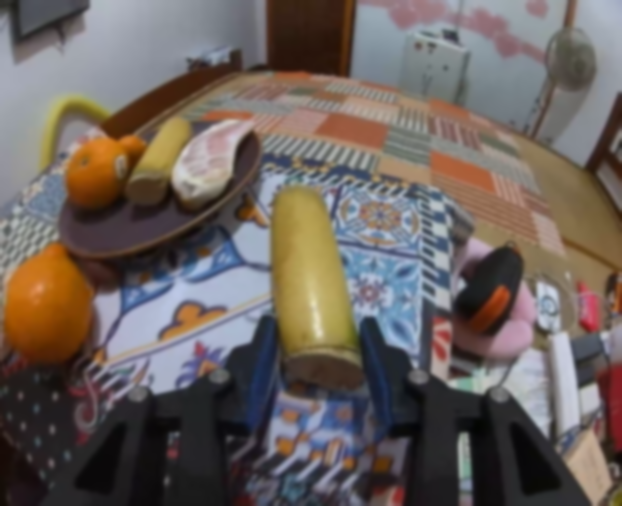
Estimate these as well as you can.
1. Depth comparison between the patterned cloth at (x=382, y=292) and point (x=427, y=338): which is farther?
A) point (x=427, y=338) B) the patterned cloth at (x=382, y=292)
B)
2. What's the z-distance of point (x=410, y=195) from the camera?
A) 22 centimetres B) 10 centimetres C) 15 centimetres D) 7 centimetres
A)
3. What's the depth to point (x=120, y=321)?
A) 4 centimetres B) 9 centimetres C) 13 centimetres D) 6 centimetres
C)
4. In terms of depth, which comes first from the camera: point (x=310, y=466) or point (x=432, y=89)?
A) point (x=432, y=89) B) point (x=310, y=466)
B)
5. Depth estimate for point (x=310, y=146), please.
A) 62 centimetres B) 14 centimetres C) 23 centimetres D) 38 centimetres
A)
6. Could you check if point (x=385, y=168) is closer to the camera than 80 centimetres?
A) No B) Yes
B)
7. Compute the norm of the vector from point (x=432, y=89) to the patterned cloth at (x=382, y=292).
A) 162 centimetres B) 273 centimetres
A)
